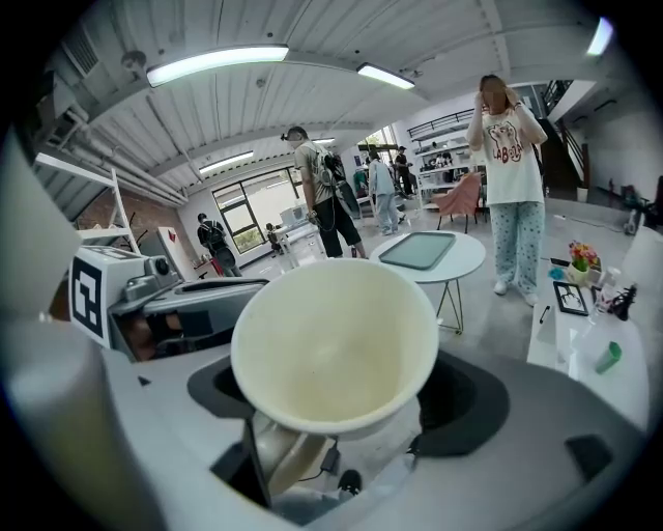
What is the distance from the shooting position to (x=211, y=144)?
1.99 metres

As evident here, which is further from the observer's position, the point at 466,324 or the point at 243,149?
the point at 243,149

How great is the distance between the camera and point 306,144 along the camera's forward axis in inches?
51.72

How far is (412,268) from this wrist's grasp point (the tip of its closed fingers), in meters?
0.50

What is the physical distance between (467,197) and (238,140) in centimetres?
400.4

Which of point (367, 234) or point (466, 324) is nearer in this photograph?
point (466, 324)

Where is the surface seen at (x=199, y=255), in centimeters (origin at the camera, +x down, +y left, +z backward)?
(-26.4, 395.7, -366.7)

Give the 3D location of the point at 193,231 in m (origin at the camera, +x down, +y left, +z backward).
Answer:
(-0.934, 4.065, -3.476)

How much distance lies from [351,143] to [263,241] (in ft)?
14.39

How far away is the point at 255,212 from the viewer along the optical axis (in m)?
4.49

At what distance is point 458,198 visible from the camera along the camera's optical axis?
1839mm

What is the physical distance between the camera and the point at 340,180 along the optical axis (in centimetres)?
145.1

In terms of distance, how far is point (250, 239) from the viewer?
4.60m

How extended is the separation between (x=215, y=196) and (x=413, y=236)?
17.389ft

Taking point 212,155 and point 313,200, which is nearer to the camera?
point 313,200

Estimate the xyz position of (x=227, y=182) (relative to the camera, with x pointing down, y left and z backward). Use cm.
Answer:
(-244.4, 323.1, -376.4)

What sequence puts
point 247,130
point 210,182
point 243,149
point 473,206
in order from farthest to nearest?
point 210,182
point 243,149
point 247,130
point 473,206

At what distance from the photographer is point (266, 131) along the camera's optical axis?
7.936ft

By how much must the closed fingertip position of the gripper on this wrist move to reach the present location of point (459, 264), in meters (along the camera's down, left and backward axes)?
(-0.052, -0.415, -0.339)

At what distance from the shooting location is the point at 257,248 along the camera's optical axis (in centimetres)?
460.5

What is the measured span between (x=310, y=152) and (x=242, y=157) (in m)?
2.31

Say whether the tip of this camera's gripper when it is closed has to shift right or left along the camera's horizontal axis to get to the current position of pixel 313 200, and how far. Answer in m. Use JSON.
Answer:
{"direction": "left", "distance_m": 0.228}

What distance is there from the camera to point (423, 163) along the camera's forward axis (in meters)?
3.17

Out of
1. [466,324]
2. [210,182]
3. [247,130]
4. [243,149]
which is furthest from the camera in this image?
[210,182]

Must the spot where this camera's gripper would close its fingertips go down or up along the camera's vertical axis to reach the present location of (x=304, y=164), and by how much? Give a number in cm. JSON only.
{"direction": "up", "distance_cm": 100.4}

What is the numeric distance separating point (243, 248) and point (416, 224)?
191.83 inches

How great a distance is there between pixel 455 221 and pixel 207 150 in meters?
4.79
